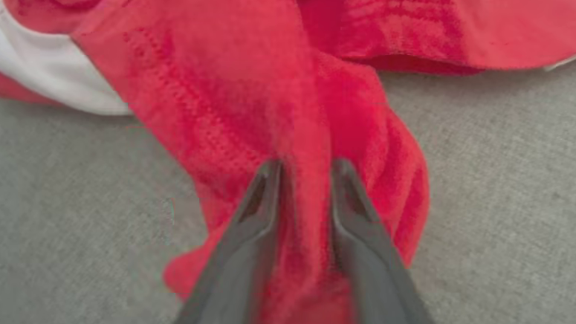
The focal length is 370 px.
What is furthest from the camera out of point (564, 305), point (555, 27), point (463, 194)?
point (555, 27)

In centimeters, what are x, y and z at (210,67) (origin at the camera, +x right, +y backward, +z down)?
(-2.4, -11.6, -3.0)

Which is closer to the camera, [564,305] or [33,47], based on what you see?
[564,305]

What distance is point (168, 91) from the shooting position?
12.2cm

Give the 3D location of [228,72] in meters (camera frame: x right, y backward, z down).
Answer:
(-0.018, -0.112, -0.027)

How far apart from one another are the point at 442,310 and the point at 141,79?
0.385 feet

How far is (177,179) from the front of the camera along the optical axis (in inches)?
5.32

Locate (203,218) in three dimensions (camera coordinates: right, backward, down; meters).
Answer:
(-0.028, -0.125, 0.019)

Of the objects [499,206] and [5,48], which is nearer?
[499,206]

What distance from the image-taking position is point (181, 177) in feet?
0.443

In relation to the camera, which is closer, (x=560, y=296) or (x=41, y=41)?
(x=560, y=296)

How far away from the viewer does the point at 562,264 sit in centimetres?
9.7

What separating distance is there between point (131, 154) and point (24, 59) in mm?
56

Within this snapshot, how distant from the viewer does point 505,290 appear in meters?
0.096

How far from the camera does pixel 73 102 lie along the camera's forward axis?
0.150m

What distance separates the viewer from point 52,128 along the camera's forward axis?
15.8cm

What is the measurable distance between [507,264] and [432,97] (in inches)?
2.62

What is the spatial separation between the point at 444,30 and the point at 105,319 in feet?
0.475

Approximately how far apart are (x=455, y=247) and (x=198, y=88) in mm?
95

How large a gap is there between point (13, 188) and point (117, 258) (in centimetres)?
6.0

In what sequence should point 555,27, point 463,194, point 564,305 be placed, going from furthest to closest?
point 555,27 > point 463,194 > point 564,305

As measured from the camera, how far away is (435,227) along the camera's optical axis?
4.30 inches

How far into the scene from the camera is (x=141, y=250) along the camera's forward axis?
0.410 ft
